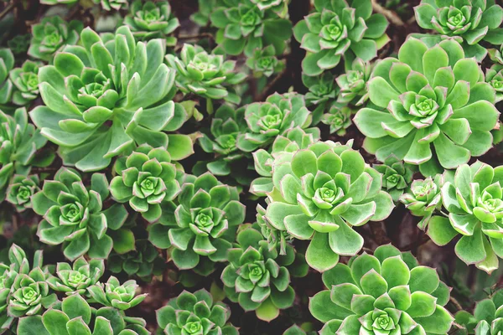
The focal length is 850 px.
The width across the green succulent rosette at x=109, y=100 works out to 135 mm.
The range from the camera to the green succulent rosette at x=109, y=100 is 782 mm.
